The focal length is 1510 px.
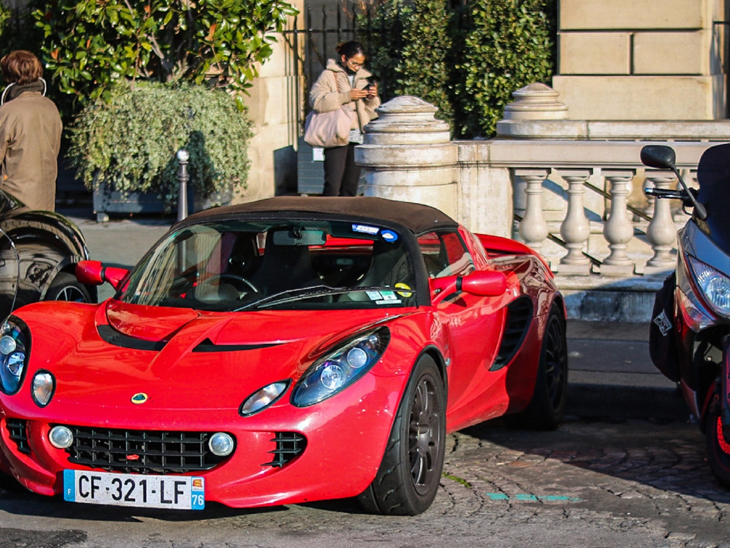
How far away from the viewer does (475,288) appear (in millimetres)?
6881

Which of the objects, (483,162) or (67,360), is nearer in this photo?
(67,360)

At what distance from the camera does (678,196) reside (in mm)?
7545

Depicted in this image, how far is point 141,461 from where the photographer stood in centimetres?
570

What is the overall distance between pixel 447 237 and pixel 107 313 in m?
1.74

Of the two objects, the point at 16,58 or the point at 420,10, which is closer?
the point at 16,58

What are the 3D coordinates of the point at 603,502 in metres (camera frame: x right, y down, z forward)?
(1.03, 0.99, 6.55)

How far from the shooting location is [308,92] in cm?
1678

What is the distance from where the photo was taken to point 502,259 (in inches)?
324

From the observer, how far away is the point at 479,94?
17.7 meters

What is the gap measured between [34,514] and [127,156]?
30.6 feet

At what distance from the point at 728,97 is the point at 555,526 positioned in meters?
14.7

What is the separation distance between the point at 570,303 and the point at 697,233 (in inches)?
155

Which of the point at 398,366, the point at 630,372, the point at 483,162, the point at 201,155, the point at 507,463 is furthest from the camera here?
the point at 201,155

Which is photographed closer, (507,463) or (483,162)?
(507,463)

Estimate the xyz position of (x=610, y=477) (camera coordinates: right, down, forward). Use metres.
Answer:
(1.14, 0.94, 7.04)

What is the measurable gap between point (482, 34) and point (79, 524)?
494 inches

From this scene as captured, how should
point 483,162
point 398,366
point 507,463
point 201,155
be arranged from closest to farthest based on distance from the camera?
1. point 398,366
2. point 507,463
3. point 483,162
4. point 201,155

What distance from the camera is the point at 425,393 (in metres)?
6.28

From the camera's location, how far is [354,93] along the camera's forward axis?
13.8 meters

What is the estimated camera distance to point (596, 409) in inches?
346

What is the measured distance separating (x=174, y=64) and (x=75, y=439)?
10.6 metres

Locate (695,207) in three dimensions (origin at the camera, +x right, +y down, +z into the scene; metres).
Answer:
(1.54, -0.31, 7.14)
